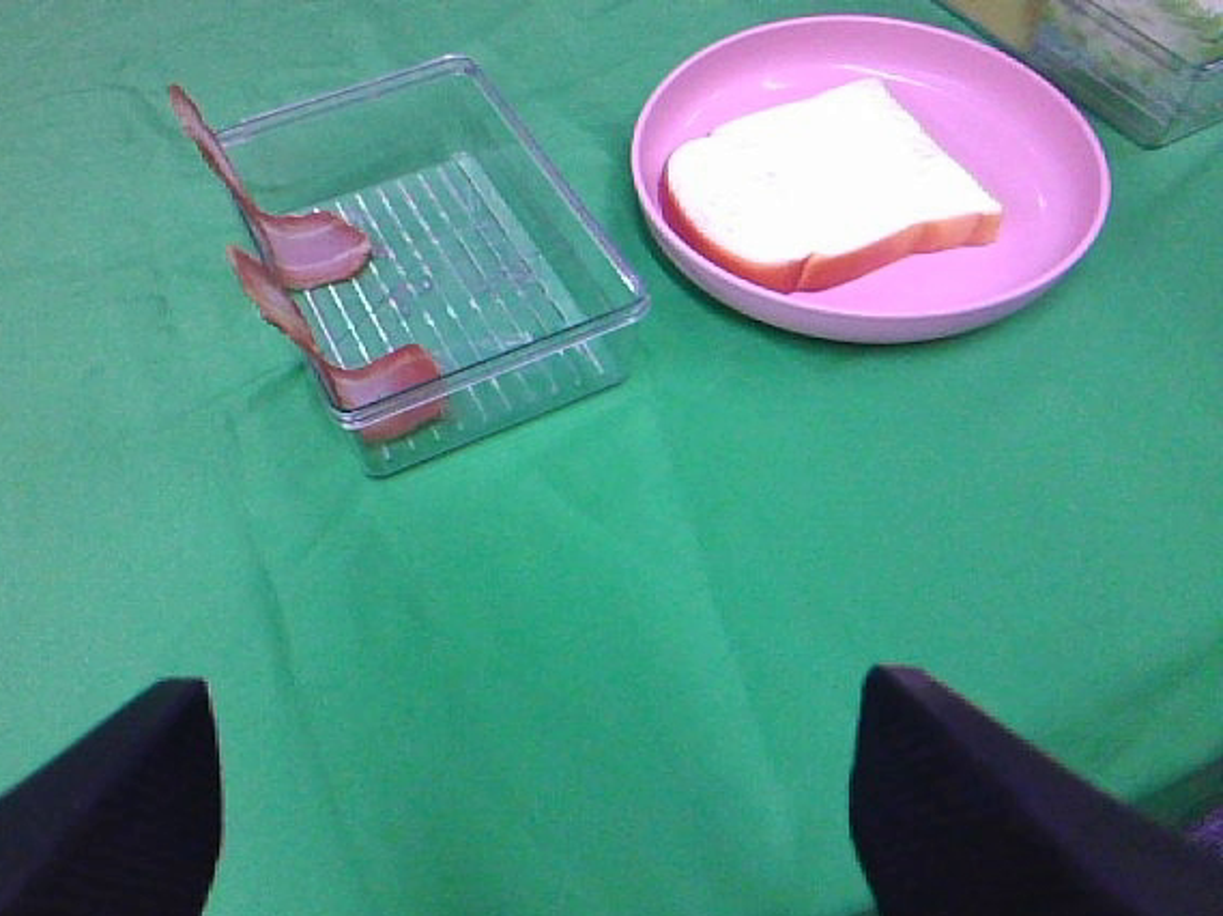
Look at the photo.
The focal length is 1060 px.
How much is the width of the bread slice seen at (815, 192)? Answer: 0.128 metres
